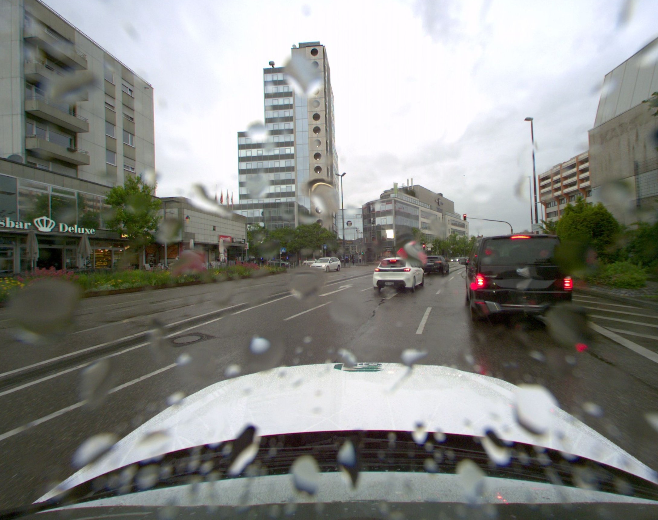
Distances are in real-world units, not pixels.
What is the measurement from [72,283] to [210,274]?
772cm

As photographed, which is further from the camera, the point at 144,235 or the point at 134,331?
the point at 144,235

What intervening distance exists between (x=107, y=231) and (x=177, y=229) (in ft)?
24.9

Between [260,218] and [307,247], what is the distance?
2045 cm

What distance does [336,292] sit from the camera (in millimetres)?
12326

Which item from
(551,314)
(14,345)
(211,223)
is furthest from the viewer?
(211,223)

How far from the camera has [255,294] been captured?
12.5 meters

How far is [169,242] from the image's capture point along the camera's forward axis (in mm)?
31643

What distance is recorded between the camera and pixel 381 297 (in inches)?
418

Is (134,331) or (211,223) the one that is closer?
(134,331)

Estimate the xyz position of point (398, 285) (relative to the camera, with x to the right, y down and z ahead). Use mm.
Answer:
(2815, 986, 11579)

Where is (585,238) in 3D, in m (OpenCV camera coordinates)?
(10.54, -0.87, 11.13)

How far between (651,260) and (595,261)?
9.20 metres

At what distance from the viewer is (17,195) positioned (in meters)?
20.9

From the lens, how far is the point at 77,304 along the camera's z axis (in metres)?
11.3

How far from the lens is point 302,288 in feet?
48.2

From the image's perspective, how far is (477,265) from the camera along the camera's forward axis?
599cm

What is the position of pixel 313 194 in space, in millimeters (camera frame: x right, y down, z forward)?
(-3665, -16997, 77431)

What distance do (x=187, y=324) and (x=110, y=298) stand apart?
7.71m

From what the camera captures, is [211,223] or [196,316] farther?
[211,223]

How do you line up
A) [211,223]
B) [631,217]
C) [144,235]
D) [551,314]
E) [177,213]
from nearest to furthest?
[551,314], [631,217], [144,235], [177,213], [211,223]

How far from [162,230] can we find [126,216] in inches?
316

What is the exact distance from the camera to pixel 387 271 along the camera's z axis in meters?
11.6
